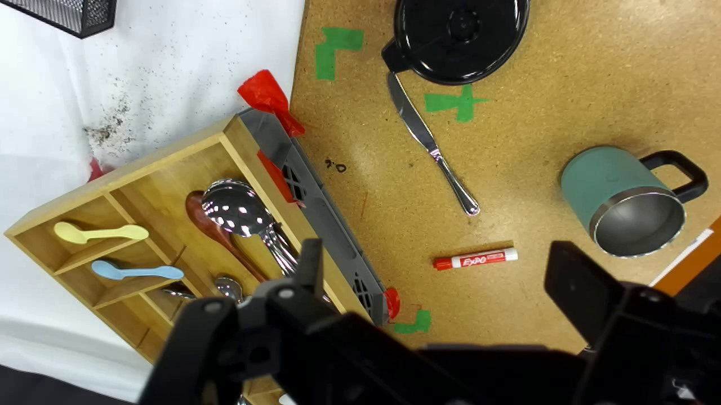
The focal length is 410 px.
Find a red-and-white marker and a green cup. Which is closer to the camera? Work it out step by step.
Red-and-white marker: pixel (476, 259), depth ≈ 63.2 cm
Green cup: pixel (610, 183), depth ≈ 45.8 cm
Compare the depths: 45.8 < 63.2
Answer: green cup
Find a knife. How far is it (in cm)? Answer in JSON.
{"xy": [435, 154], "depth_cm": 54.6}
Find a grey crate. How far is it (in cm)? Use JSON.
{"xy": [332, 230], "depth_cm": 59.7}
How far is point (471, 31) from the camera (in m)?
0.391
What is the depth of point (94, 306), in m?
0.549
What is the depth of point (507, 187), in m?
0.572
